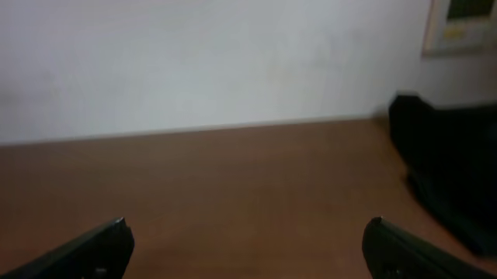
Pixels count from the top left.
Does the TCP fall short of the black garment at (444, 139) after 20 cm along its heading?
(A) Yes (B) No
(A)

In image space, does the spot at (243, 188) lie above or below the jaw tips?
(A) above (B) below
(A)

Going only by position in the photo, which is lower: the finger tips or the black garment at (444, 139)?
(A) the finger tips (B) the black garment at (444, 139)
(A)

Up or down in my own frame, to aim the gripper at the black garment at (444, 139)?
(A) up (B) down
(B)

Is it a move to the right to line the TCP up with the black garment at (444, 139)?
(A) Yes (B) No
(A)

